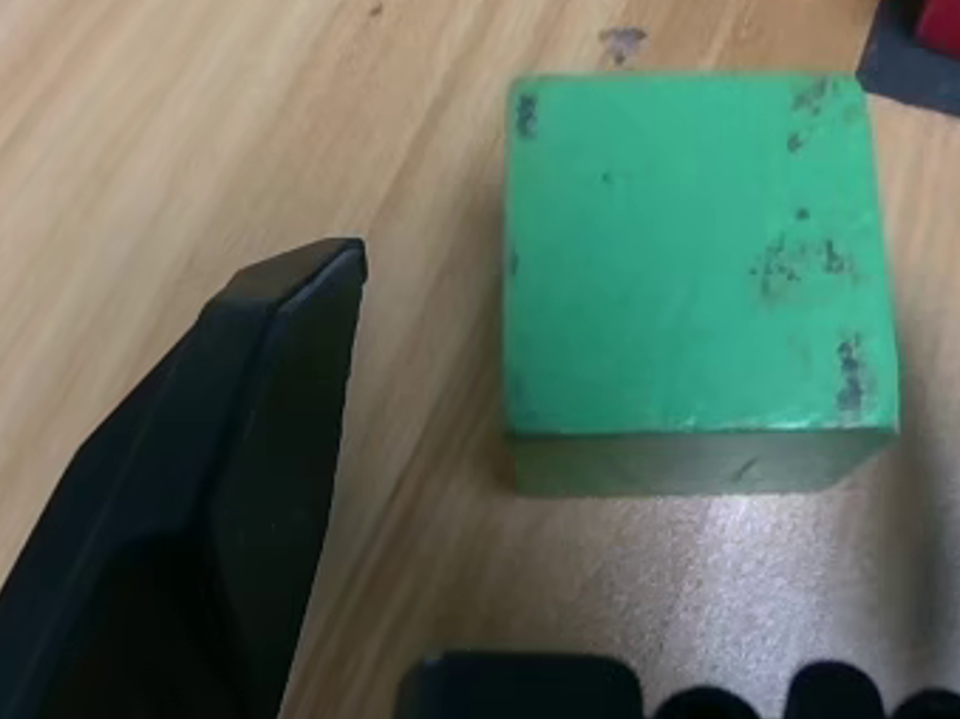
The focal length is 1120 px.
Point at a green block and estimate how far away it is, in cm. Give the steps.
Position in the image: (698, 264)
Opposite edges: (506, 287), (888, 280)
Span in pixels = √((888 - 506)² + (287 - 280)²) = 382 px
Physical span ≈ 3.8 cm
Distance = focal length · physical span / span in pixels = 1120 · 3.8 / 382 = 11.1 cm
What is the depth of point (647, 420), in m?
0.108
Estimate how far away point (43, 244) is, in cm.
15.9
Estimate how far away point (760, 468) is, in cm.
12.5
